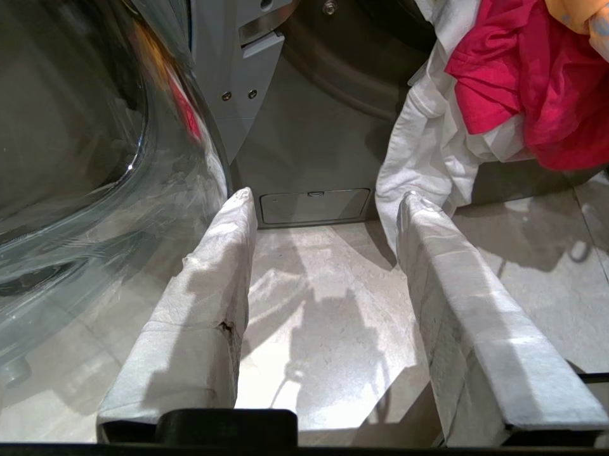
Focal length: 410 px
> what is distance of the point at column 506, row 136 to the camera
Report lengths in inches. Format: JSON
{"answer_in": 12.4}
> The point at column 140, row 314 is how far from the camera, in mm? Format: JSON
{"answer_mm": 690}
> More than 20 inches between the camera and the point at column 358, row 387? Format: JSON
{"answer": true}
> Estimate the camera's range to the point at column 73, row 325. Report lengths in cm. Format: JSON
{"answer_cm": 67.6}
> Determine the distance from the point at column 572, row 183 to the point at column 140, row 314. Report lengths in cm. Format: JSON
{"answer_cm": 80.8}
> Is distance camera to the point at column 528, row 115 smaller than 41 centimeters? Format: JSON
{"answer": true}
